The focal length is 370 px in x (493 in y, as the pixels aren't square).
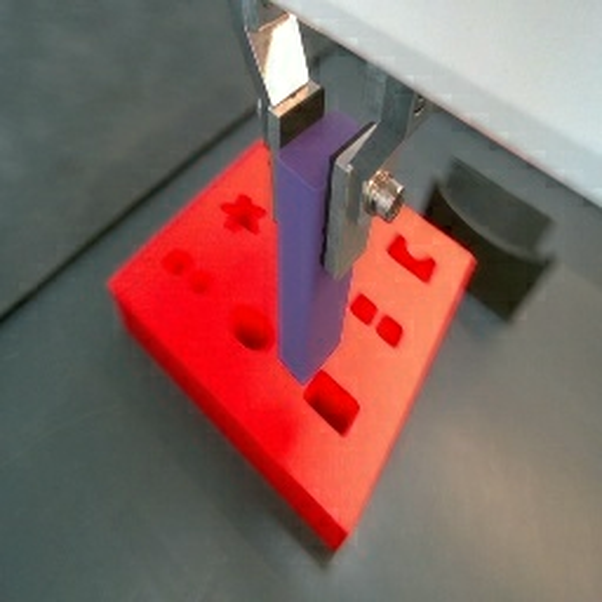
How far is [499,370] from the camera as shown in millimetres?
347

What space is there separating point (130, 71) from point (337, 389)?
32.0 centimetres

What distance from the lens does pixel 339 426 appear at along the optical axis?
0.290 metres

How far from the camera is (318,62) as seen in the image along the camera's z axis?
57.3 cm

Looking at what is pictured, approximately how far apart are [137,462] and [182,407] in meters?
0.044

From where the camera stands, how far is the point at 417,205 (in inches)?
17.40

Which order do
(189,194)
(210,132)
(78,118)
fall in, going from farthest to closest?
(210,132)
(189,194)
(78,118)

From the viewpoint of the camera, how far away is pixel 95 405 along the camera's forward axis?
0.972 feet

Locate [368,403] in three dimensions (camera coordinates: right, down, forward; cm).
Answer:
(5.3, 5.4, 26.6)

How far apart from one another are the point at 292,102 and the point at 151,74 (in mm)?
336

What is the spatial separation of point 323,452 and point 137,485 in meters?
0.141

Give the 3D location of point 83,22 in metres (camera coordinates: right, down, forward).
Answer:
(-0.195, -0.196, 0.338)

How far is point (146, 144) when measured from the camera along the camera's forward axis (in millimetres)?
397

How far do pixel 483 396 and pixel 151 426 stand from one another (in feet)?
0.946

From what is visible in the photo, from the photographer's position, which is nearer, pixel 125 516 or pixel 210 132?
pixel 125 516

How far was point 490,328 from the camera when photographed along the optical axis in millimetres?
369

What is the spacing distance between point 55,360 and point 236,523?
0.186m

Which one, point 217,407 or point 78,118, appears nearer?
point 217,407

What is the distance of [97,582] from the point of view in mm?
243

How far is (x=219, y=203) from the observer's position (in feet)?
1.123

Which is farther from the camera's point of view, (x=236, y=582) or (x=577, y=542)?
(x=577, y=542)

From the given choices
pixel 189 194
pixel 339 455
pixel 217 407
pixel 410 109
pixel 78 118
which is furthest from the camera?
pixel 189 194

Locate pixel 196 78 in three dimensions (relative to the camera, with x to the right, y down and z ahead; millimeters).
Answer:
(-116, -200, 434)
